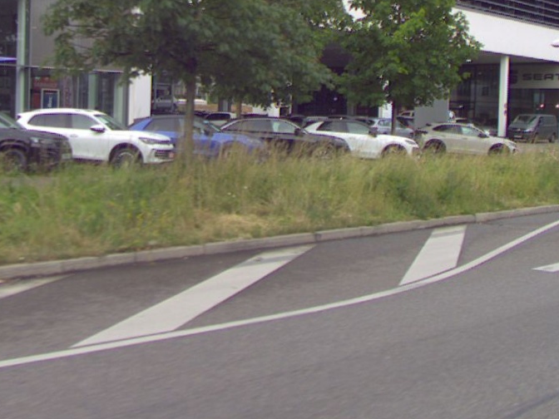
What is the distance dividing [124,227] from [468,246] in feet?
16.1

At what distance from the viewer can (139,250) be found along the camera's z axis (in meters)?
9.71

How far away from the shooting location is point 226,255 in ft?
33.8

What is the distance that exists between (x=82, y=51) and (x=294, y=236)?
18.9 feet

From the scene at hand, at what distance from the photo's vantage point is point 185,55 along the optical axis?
12629mm

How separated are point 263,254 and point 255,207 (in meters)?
2.56

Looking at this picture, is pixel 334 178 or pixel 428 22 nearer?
pixel 334 178

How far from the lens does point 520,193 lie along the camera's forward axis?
18828 millimetres

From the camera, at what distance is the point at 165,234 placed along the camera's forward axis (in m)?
10.1

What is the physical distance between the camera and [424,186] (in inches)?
636

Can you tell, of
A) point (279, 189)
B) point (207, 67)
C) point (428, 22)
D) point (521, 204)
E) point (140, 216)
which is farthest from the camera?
point (428, 22)

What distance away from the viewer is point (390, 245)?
11.9m

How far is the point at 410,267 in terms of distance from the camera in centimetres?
1010

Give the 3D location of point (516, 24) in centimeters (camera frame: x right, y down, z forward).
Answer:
(1666, -1282, 6208)

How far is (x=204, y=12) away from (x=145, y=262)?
3.94m

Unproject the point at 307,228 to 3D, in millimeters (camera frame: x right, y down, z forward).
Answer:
(372, 251, 12429)

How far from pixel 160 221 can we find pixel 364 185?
202 inches

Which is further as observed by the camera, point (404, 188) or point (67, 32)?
point (404, 188)

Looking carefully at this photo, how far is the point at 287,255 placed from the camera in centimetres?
1061

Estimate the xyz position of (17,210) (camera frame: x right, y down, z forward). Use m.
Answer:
(-3.33, 0.04, 10.19)

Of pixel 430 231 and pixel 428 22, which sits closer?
pixel 430 231

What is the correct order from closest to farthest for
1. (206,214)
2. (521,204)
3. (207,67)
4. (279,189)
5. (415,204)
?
(206,214) < (279,189) < (207,67) < (415,204) < (521,204)

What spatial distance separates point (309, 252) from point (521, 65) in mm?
66100
